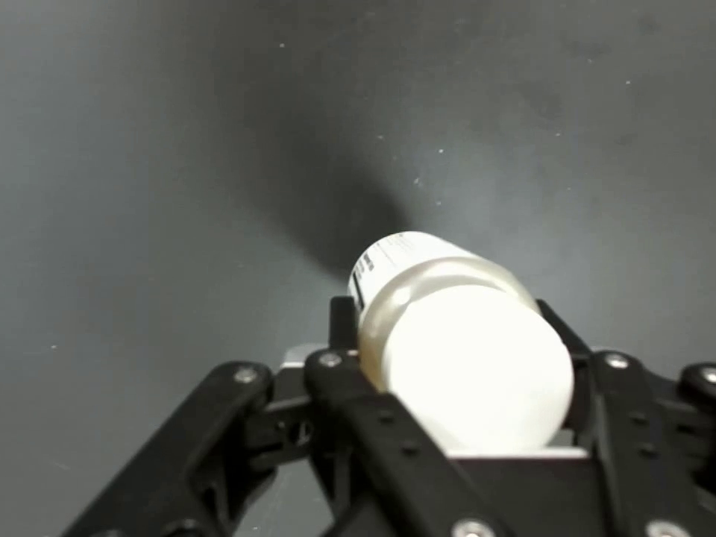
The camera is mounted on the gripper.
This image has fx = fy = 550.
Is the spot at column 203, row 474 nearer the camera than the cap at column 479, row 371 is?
Yes.
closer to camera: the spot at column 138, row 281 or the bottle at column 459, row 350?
I'd say the bottle at column 459, row 350.
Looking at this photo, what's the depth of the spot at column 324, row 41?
9.8in.
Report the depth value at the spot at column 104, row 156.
Looks like 9.8in.
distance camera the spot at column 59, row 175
Roughly 9.8in from the viewpoint.
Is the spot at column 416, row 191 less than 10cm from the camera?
No.
